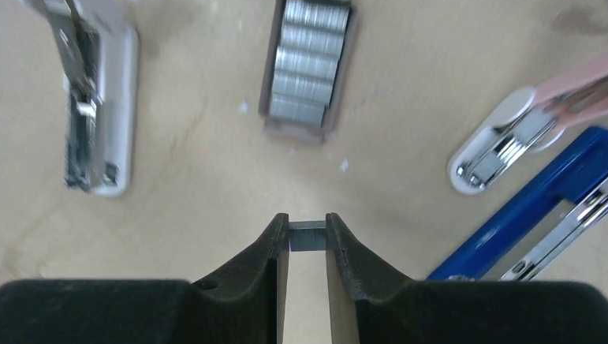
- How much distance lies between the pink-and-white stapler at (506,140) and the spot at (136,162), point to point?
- Approx. 224 millimeters.
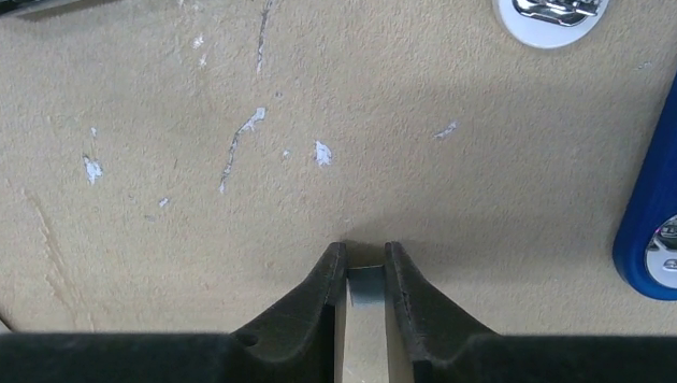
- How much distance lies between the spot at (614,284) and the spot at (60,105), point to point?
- Approx. 181 millimeters.
